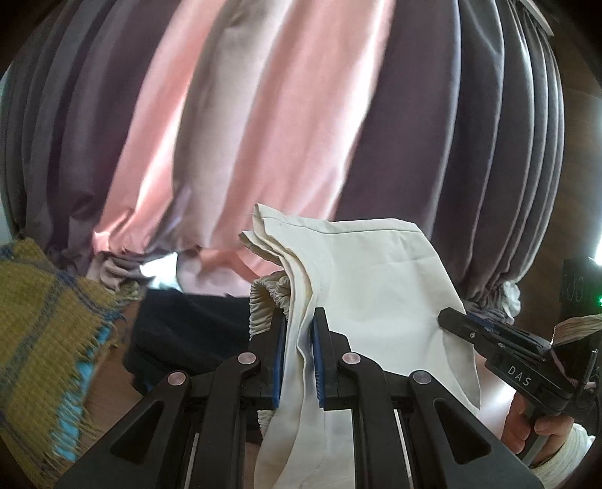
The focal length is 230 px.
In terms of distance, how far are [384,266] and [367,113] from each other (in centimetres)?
35.2

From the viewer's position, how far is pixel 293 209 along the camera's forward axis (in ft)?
1.204

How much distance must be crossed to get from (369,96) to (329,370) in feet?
1.467

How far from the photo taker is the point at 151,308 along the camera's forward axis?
0.231m

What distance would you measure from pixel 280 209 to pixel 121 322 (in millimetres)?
388

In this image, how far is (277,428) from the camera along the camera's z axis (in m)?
0.083

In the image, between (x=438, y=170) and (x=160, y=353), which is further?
(x=438, y=170)

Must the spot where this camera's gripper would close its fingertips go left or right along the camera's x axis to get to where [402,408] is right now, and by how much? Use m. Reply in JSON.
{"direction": "right", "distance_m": 0.036}

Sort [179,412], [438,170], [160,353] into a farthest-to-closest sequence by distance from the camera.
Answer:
[438,170] > [160,353] > [179,412]

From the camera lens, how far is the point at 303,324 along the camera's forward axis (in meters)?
0.112

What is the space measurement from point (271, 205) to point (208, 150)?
0.466 ft

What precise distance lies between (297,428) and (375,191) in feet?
1.455

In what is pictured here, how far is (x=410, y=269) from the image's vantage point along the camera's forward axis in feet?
0.614

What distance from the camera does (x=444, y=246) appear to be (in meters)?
0.534

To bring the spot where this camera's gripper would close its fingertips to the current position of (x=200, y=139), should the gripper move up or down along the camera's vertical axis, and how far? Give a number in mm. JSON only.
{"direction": "up", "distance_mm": 193}

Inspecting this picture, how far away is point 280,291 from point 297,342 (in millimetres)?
36

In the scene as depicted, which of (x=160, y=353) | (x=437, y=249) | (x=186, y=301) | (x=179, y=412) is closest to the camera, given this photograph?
(x=179, y=412)

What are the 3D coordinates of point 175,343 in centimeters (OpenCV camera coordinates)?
(-14.1, 10.1, 21.4)

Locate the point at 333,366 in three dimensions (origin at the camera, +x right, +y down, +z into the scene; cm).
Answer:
(1.2, 4.2, 7.7)

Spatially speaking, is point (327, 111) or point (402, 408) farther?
point (327, 111)

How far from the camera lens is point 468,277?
0.596 m

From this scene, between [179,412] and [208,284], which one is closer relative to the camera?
[179,412]

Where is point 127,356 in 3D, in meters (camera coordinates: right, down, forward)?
(-0.212, 0.126, 0.198)

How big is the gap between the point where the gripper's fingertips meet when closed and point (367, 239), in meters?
0.094

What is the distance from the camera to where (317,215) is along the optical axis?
394 millimetres

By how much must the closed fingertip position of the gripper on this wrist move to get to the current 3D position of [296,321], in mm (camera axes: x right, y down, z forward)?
(-2, -1, -20)

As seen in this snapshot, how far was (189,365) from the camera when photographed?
0.209 m
